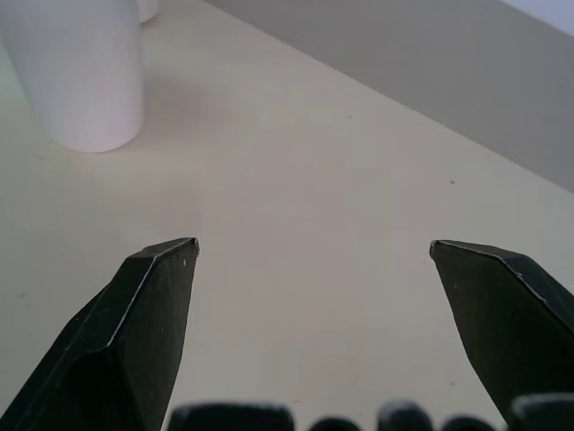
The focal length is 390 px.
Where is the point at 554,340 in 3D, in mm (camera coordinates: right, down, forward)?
(44, 20, 62)

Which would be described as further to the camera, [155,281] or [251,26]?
[251,26]

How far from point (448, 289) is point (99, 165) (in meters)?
0.268

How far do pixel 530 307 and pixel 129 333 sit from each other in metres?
0.069

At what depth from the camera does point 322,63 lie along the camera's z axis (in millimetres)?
441

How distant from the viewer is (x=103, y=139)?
0.275 m

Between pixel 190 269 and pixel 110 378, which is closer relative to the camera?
pixel 110 378

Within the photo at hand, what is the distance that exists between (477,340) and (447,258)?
0.068ft

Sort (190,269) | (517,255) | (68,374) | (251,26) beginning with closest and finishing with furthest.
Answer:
1. (68,374)
2. (517,255)
3. (190,269)
4. (251,26)

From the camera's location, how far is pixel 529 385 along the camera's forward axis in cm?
6.8

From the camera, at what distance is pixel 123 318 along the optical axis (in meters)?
0.062

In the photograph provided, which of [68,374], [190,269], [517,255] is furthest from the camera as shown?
[190,269]

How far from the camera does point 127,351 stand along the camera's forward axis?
61mm

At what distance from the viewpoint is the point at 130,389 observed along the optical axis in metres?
0.062

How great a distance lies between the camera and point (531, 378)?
0.222 ft

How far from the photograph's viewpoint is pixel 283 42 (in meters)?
0.445

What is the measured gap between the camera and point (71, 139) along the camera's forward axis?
0.266 metres

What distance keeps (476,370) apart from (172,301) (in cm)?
6.8

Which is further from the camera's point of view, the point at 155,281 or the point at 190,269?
the point at 190,269

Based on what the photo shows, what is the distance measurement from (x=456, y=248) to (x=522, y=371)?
0.030m

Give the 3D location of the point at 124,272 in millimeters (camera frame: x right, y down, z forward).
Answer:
(-31, 11, 72)

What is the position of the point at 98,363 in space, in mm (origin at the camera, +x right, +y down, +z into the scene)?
(-29, 22, 58)
